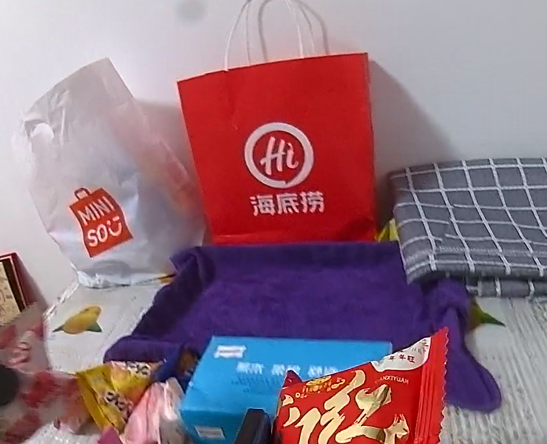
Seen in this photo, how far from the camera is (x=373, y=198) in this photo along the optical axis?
497 millimetres

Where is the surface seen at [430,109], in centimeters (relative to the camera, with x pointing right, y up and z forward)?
(21.8, 17.3, 54.2)

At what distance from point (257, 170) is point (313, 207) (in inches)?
3.36

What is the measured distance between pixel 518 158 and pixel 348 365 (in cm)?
44.7

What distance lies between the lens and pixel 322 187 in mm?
499

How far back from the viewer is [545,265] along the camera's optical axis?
14.84 inches

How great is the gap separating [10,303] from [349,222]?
81.8cm

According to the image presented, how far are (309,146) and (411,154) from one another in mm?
188

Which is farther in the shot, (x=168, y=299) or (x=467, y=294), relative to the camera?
(x=168, y=299)

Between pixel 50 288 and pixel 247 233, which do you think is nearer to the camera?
pixel 247 233

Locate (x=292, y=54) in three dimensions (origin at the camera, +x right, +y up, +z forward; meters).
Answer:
(0.019, 0.244, 0.546)

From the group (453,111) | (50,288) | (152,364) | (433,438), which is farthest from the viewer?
(50,288)

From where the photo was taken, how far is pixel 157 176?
0.54 meters

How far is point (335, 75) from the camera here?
0.44 metres

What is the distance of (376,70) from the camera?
1.757ft

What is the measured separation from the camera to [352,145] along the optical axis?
0.47 meters

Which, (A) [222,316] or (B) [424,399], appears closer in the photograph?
(B) [424,399]

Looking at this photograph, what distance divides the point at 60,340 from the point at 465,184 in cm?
60.3

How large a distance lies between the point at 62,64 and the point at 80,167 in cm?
26.3

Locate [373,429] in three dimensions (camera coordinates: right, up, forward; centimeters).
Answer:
(2.3, -4.9, 8.4)

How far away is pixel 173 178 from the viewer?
56.8cm

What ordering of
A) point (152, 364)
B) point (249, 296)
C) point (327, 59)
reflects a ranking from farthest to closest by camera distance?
point (249, 296), point (327, 59), point (152, 364)

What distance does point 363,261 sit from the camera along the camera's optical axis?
49.7 centimetres
